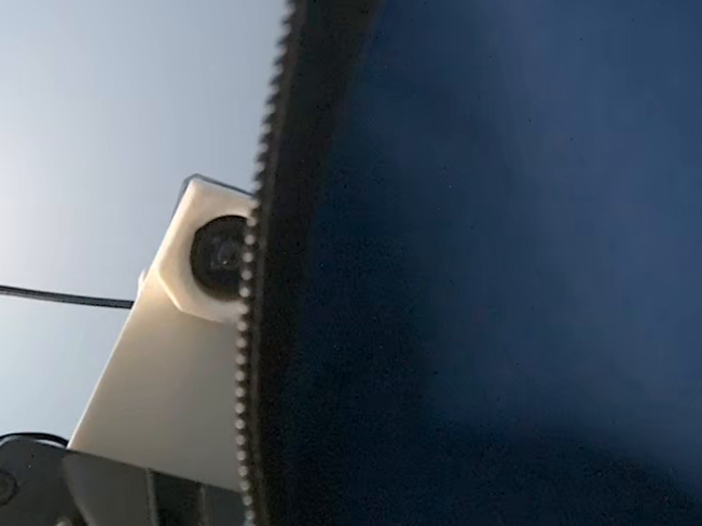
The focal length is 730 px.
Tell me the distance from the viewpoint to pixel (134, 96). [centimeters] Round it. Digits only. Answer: 56
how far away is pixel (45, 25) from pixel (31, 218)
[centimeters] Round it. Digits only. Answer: 15
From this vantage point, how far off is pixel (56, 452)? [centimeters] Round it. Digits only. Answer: 16
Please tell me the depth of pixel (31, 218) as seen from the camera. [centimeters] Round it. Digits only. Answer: 59
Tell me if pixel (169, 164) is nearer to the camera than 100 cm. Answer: Yes
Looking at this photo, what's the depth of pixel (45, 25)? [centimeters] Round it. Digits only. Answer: 53
